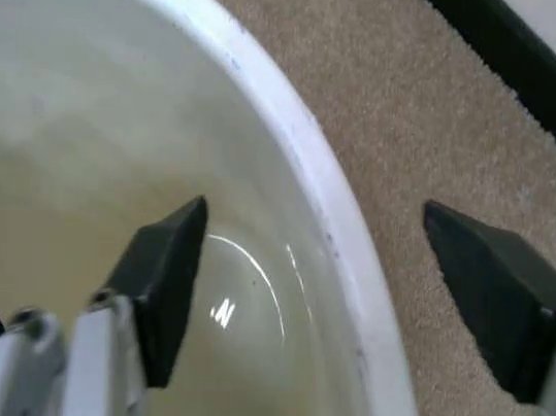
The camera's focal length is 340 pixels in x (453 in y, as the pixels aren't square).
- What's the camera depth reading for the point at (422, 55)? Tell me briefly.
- Approximately 38.0 centimeters.
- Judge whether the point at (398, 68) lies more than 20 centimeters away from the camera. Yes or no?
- yes
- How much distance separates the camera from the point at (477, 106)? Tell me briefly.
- Estimated at 36.8 centimeters.
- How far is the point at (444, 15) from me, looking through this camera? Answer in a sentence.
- I'd estimate 38.3 centimeters.
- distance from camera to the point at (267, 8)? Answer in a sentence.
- The camera is 39.8 centimeters from the point at (267, 8).
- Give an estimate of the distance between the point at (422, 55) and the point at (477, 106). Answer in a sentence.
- I get 7.3 centimeters.
